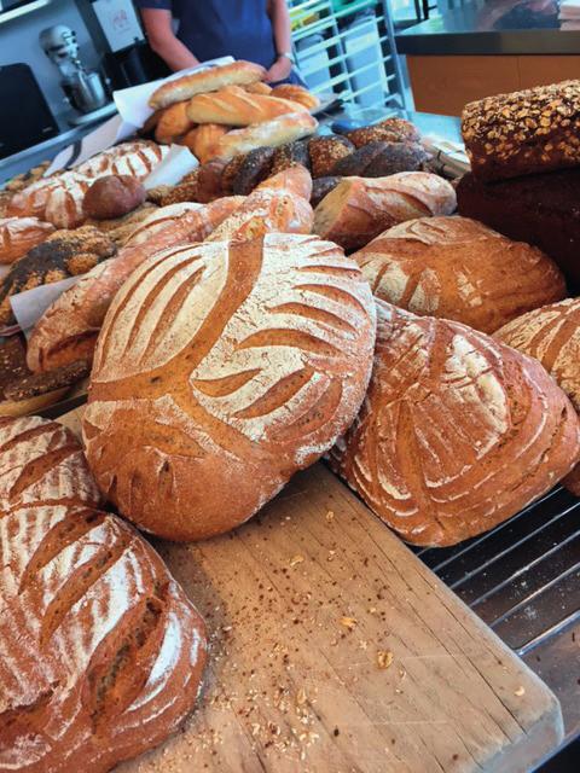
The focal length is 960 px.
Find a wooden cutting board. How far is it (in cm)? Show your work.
Pixel: (342, 655)
Edge pixels: (63, 419), (556, 742)
Apparent span = sqrt((556 - 63)^2 + (742 - 419)^2) = 589 px
True span: about 46.7 cm
Distance = focal length * true span / apparent span = 960 * 46.7 / 589 = 76.1 cm
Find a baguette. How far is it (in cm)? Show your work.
Pixel: (104, 283)
Edge pixels: (27, 360), (237, 198)
Apparent span = sqrt((237 - 27)^2 + (360 - 198)^2) = 265 px
True span: about 29.1 cm
Distance = focal length * true span / apparent span = 960 * 29.1 / 265 = 105.4 cm
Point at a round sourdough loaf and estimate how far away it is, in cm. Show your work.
Pixel: (226, 378)
Edge pixels: (115, 504), (337, 248)
Apparent span = sqrt((337 - 115)^2 + (504 - 248)^2) = 339 px
True span: about 29.3 cm
Distance = focal length * true span / apparent span = 960 * 29.3 / 339 = 83.0 cm
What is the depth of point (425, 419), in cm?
81.8
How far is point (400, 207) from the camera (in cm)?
112.9
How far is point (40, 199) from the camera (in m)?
1.520
